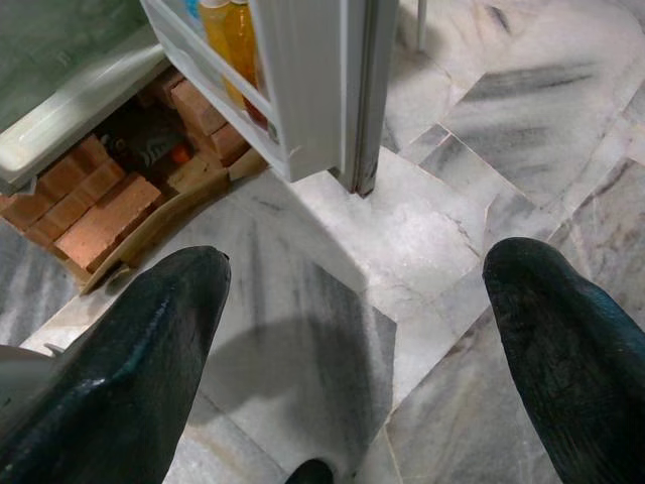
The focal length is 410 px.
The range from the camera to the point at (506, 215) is 84.2 cm.
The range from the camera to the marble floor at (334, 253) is 81.3 cm.
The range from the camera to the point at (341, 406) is 69.5 cm.
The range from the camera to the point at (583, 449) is 6.8 cm.
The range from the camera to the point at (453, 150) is 90.9 cm.
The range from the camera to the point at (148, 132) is 92.1 cm.
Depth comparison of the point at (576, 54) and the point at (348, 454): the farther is the point at (576, 54).
